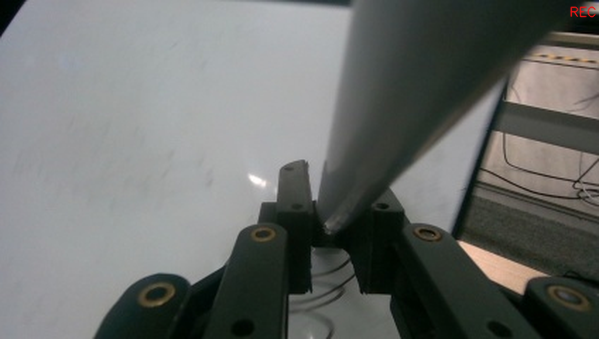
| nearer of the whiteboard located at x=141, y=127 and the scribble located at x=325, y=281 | The scribble. |
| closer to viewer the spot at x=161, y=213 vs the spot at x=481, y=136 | The spot at x=481, y=136. |
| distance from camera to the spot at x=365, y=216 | 3.1in. |
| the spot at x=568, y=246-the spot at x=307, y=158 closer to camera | The spot at x=307, y=158. |
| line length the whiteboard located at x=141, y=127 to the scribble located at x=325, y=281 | 5.3in. |
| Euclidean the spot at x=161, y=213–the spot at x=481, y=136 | 5.6in. |
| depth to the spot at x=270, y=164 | 5.4in. |
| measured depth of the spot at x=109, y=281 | 5.8in. |
